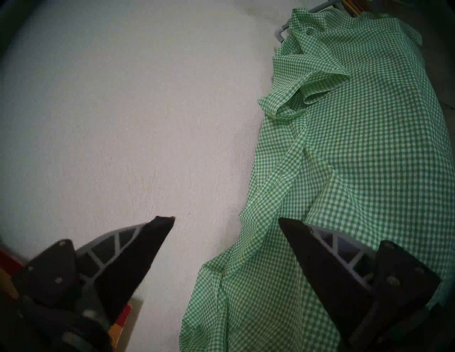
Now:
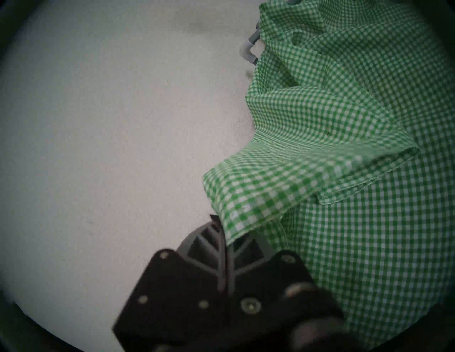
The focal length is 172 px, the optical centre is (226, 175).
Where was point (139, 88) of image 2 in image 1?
[214, 34]
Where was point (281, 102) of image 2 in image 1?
[293, 60]
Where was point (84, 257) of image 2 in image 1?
[170, 106]
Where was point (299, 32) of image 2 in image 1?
[311, 28]
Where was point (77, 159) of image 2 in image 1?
[179, 56]
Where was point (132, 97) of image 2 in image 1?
[211, 37]
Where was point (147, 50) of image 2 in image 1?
[221, 16]
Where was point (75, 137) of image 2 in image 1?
[179, 45]
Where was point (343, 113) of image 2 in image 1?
[322, 65]
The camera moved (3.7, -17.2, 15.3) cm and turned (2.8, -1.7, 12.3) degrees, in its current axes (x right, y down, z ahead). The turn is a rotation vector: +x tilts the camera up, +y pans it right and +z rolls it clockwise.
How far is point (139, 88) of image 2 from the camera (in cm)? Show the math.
Same point in image 1: (214, 34)
Lens distortion: too large to triangulate
Depth by eye ≈ 21.7 cm
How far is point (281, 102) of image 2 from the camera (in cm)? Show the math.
Same point in image 1: (293, 60)
Lens distortion: too large to triangulate
Depth by eye ≈ 19.6 cm
